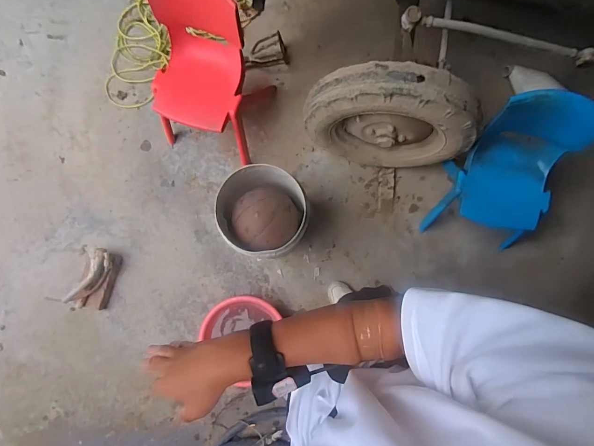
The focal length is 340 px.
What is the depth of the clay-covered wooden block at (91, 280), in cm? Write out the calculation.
Edges: (107, 249), (72, 310)
Physical size ≈ 28.4 cm
Size in pixels = sqrt((107 - 72)^2 + (310 - 249)^2) = 70 px
Depth = focal length * physical size / size in pixels = 340 * 28.4 / 70 = 137.9 cm
